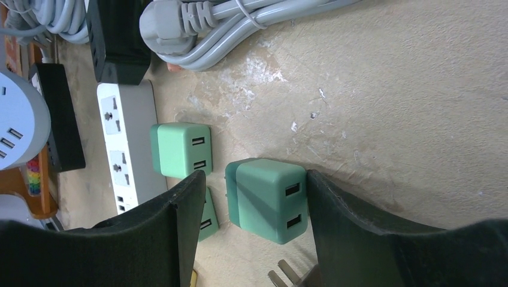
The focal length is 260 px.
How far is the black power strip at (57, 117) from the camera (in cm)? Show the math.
True size ~ 15.6 cm
Edge pixels: (44, 63), (70, 170)
Apparent size = sqrt((70 - 44)**2 + (170 - 63)**2) = 110 px
Depth = focal length * true size / apparent size = 260 * 15.6 / 110 = 36.9 cm
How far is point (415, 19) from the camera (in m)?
0.110
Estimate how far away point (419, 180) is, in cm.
12.0
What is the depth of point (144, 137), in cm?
23.8
